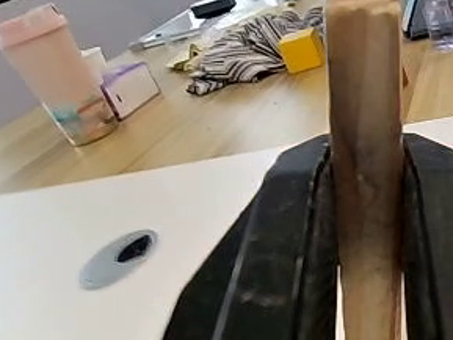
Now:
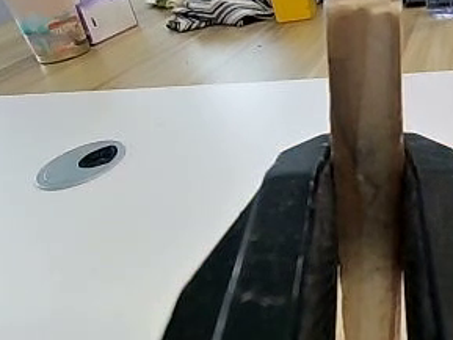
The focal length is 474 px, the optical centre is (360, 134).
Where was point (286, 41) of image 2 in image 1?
[300, 92]
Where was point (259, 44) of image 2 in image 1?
[276, 99]
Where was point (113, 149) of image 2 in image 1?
[147, 239]
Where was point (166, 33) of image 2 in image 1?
[188, 98]
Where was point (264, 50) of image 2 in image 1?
[281, 105]
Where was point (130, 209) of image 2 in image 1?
[169, 304]
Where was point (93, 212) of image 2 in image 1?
[135, 310]
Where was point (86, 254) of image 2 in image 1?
out of view
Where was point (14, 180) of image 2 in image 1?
[61, 281]
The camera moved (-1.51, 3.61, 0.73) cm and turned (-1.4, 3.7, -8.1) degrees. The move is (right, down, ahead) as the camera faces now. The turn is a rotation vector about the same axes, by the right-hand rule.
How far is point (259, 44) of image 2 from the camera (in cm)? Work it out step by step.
Match in image 1: (276, 99)
Lens distortion: small
Corrected for the turn = (276, 99) rotated by (1.4, -3.7, 8.1) degrees = (251, 73)
Shift in y = 73 - 44 = 29 px
Pixels from centre = 73 - 134 = -61 px
Depth = (focal length × move down - pixels from centre × move ahead) / shift = (474 × 3.61 - (-61) × 0.73) / 29 = (1711.14 - (-44.53)) / 29 = 1755.67 / 29 = 60.5 cm
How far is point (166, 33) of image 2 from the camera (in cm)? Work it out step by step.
Match in image 1: (188, 98)
Lens distortion: small
Corrected for the turn = (188, 98) rotated by (1.4, -3.7, 8.1) degrees = (160, 58)
Shift in y = 58 - 33 = 25 px
Pixels from centre = 58 - 134 = -76 px
Depth = (focal length × move down - pixels from centre × move ahead) / shift = (474 × 3.61 - (-76) × 0.73) / 25 = (1711.14 - (-55.48)) / 25 = 1766.62 / 25 = 70.7 cm
